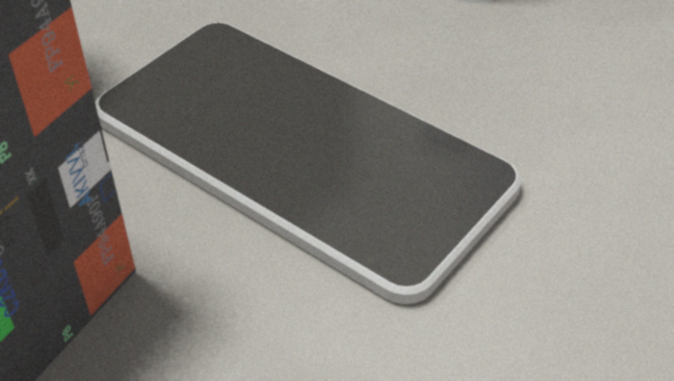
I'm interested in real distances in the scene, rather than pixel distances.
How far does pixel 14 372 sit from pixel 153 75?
143 mm

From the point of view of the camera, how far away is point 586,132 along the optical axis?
14.30 inches

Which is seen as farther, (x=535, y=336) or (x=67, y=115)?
(x=535, y=336)

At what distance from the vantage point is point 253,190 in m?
0.330

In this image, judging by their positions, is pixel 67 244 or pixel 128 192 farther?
pixel 128 192

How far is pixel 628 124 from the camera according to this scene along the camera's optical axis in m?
0.366

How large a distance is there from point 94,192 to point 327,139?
0.332ft

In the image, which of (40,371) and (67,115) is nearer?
(67,115)

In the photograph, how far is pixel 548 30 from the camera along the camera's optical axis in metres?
0.409

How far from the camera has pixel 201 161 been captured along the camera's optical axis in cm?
34.0

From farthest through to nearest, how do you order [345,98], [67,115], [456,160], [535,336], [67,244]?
[345,98]
[456,160]
[535,336]
[67,244]
[67,115]

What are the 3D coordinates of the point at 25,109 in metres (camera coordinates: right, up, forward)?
(-0.079, 0.021, 0.236)

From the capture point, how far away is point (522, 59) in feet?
1.295

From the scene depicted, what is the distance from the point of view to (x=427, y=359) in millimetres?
290

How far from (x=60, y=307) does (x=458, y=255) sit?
0.128 metres

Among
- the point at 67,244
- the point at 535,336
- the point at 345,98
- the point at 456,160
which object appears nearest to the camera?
the point at 67,244

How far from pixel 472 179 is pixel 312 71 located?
84 mm

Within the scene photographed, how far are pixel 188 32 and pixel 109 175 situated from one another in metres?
0.144

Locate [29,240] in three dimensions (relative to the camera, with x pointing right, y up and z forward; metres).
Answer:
(-0.084, -0.014, 0.257)

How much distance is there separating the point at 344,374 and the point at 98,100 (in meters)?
0.153

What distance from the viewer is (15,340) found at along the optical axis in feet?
0.879

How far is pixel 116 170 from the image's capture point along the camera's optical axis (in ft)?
1.144

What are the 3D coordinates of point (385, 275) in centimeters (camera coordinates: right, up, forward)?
(1.6, -2.8, 30.3)
